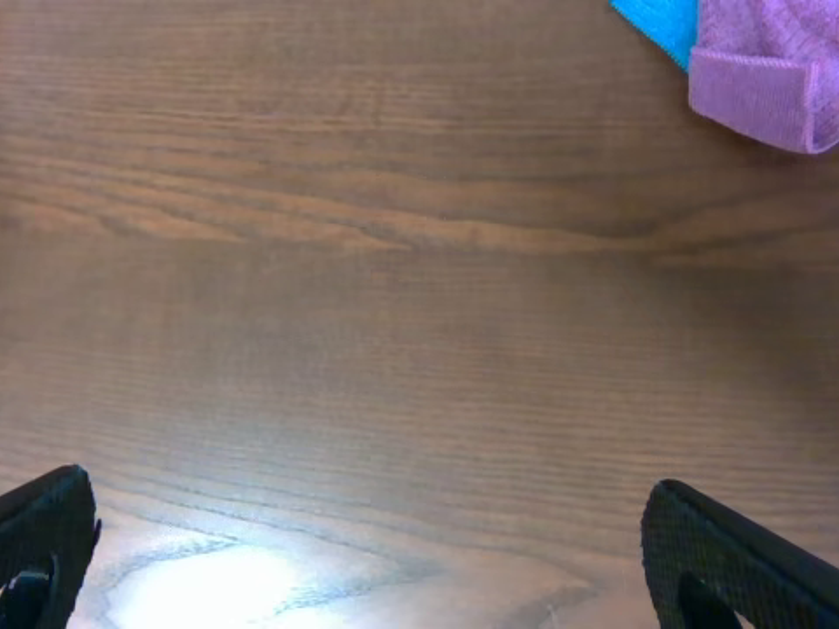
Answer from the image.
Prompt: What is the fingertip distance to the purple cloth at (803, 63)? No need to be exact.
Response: 14 inches

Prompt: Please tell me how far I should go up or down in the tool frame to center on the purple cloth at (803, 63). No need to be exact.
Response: up 3 inches

